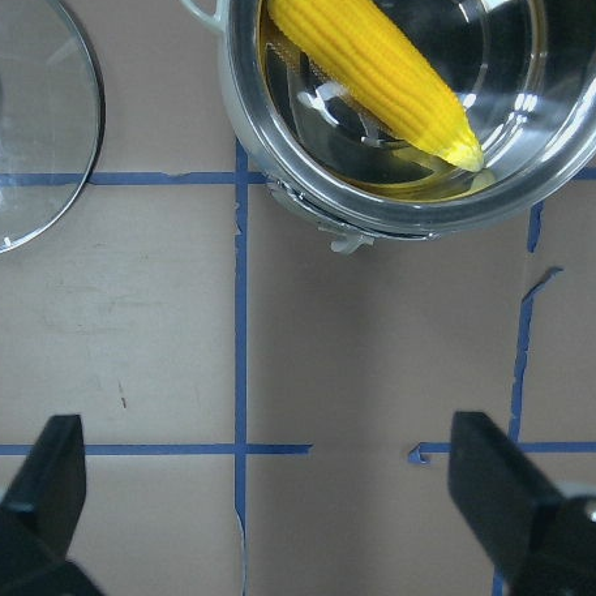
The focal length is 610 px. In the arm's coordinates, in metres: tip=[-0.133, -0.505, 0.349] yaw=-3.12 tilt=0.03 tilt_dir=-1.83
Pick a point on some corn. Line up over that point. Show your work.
Corn: pixel (320, 8)
Spot straight below the gripper: (242, 253)
Error right in the image ≈ 0.049 m
Error up in the image ≈ 0.165 m
Image right, in the arm's axes = (cos(yaw), sin(yaw)) = (cos(-3.12), sin(-3.12)) = (-1.000, -0.022)
Image up, in the arm's axes = (-sin(yaw), cos(yaw)) = (0.022, -1.000)
Move = error right × image right + error up × image up = 0.049 × (-1.000, -0.022) + 0.165 × (0.022, -1.000) = (-0.045, -0.166) m
New position = tip + move = (-0.133, -0.505) + (-0.045, -0.166) = (-0.178, -0.671) m
Distance to move = √((-0.045)² + (-0.166)²) = 0.172 m
Lined up before moving (within 0.02 m)? 0.172 ≥ 0.02, so no
